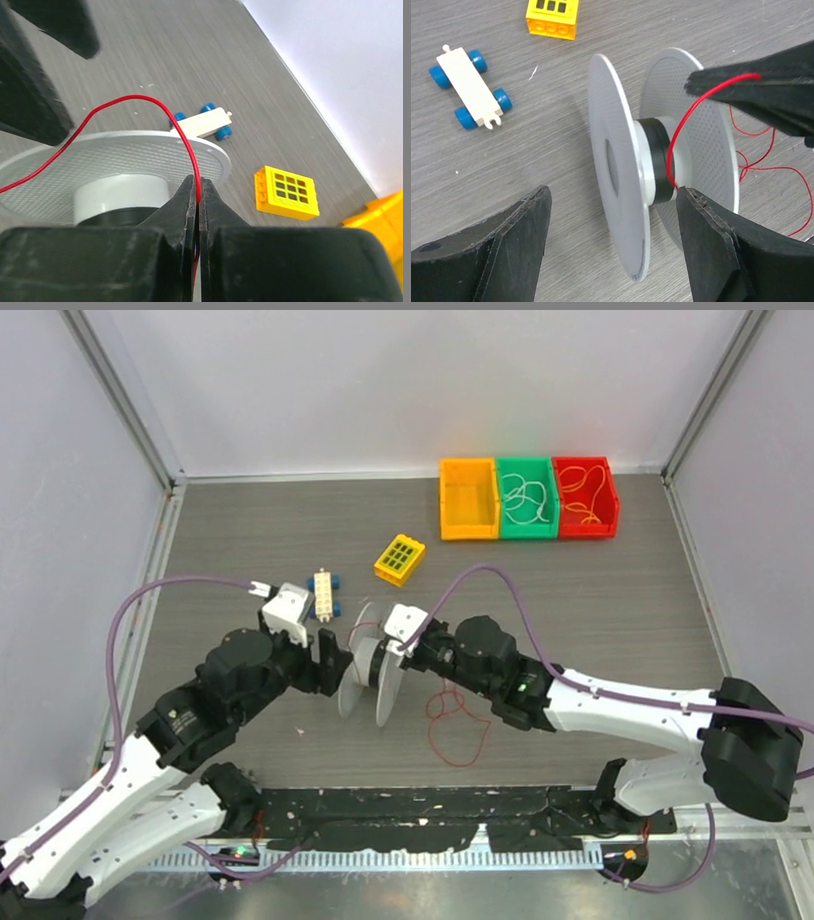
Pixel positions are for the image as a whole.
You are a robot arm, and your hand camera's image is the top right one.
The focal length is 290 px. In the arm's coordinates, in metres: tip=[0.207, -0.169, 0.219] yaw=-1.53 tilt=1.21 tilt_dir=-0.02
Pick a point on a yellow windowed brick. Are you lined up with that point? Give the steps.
Yellow windowed brick: pixel (552, 12)
Going straight down, the gripper lands at: (590, 229)
Offset right in the picture ~ -0.063 m
Offset up in the picture ~ 0.275 m
Picture right, in the arm's axes = (cos(yaw), sin(yaw)) = (cos(-1.53), sin(-1.53)) = (0.041, -0.999)
Picture up, in the arm's axes = (-sin(yaw), cos(yaw)) = (0.999, 0.041)
Move = offset right * picture right + offset up * picture up = -0.063 * (0.041, -0.999) + 0.275 * (0.999, 0.041) = (0.272, 0.074) m
Target = tip + move = (0.207, -0.169) + (0.272, 0.074) = (0.479, -0.095) m
Distance to move = sqrt(0.272**2 + 0.074**2) = 0.282 m
Lined up (within 0.02 m)? 0.282 >= 0.02, so no
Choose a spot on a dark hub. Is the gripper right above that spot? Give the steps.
Dark hub: pixel (660, 160)
Going straight down, the gripper lands at: (590, 229)
Offset right in the picture ~ 0.045 m
Offset up in the picture ~ 0.042 m
Picture right, in the arm's axes = (cos(yaw), sin(yaw)) = (cos(-1.53), sin(-1.53)) = (0.041, -0.999)
Picture up, in the arm's axes = (-sin(yaw), cos(yaw)) = (0.999, 0.041)
Move = offset right * picture right + offset up * picture up = 0.045 * (0.041, -0.999) + 0.042 * (0.999, 0.041) = (0.044, -0.043) m
Target = tip + move = (0.207, -0.169) + (0.044, -0.043) = (0.251, -0.212) m
Distance to move = sqrt(0.044**2 + (-0.043)**2) = 0.062 m
Lined up (within 0.02 m)? 0.062 >= 0.02, so no
